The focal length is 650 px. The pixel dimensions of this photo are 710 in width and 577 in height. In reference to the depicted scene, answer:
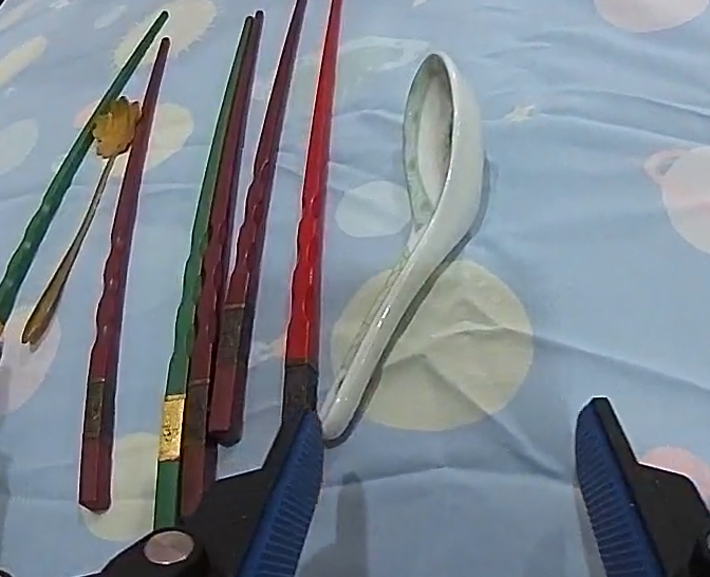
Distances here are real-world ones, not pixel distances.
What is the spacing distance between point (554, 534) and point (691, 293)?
71mm

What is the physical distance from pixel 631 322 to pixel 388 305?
6.2 cm

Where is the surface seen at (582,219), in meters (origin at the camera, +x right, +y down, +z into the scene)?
(0.064, -0.019, 0.175)

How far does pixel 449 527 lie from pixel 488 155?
0.12m

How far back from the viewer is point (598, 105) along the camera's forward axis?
0.20 metres

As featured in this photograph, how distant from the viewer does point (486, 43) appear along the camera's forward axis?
235 mm

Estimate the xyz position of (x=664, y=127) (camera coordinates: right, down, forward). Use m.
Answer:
(0.096, -0.051, 0.185)

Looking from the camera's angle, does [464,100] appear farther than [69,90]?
No

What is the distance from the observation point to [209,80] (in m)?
0.28

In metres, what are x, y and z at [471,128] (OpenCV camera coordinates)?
(0.034, -0.048, 0.189)

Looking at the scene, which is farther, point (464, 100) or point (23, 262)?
point (23, 262)

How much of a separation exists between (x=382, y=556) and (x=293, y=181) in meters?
0.13

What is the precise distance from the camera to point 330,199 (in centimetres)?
20.9

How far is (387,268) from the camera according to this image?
0.612 feet

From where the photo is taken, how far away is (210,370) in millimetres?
180

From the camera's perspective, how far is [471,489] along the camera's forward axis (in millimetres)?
142

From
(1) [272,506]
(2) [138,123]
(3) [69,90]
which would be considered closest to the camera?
(1) [272,506]

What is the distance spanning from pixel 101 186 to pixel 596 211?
0.19 metres

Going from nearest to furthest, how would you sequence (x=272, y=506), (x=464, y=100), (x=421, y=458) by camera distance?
(x=272, y=506), (x=421, y=458), (x=464, y=100)

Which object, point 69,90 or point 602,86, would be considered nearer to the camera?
point 602,86

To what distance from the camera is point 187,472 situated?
0.16 m

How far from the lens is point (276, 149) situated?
23.2 cm

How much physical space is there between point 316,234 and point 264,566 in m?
0.13
